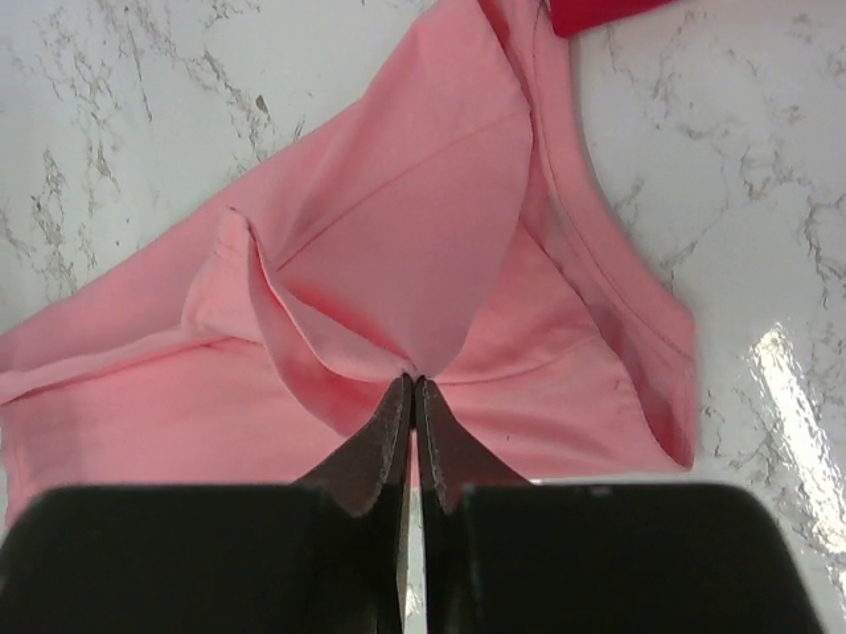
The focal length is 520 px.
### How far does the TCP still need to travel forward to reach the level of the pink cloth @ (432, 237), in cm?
11.3

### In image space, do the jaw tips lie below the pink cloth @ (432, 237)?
yes

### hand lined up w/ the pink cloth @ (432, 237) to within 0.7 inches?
no

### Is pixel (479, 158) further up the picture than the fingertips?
yes

